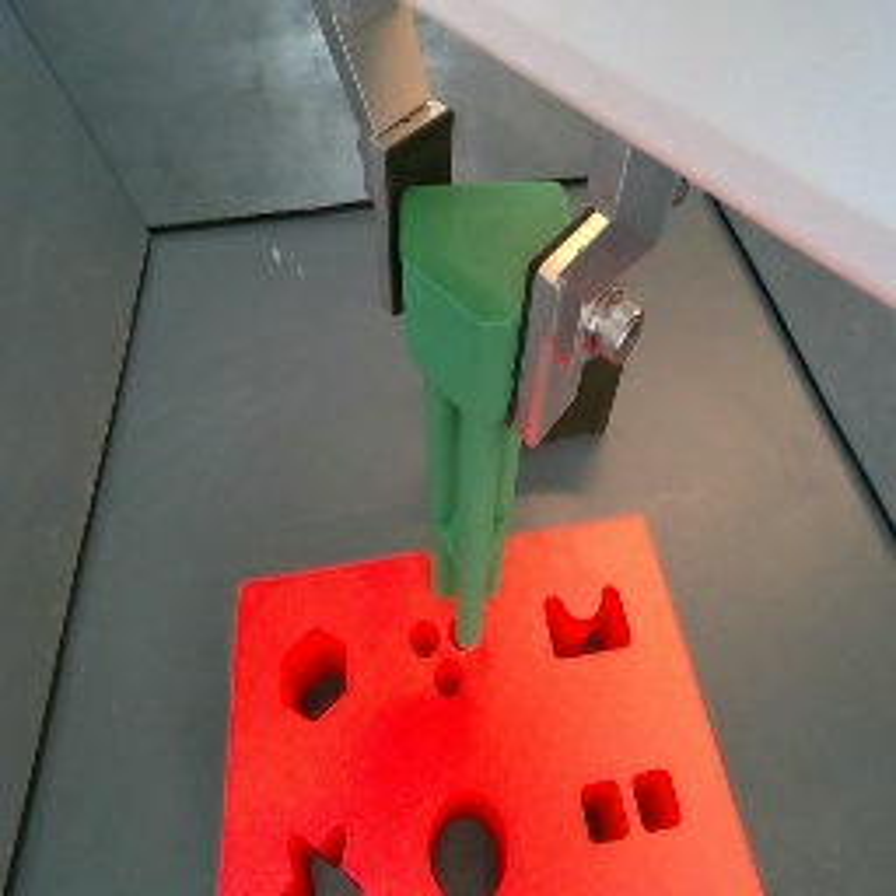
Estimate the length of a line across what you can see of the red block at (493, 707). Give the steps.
True span ≈ 22.8 cm
Edges: (232, 707), (701, 707)
Span in the image = 701 - 232 = 469 px
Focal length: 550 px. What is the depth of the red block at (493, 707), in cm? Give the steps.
Depth = focal length * true span / span in the image = 550 * 22.8 / 469 = 26.7 cm
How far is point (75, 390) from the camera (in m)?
0.389
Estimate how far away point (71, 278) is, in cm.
41.6
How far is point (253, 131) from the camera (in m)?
0.487
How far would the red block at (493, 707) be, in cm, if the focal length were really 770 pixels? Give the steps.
Depth = focal length * true span / span in the image = 770 * 22.8 / 469 = 37.4 cm
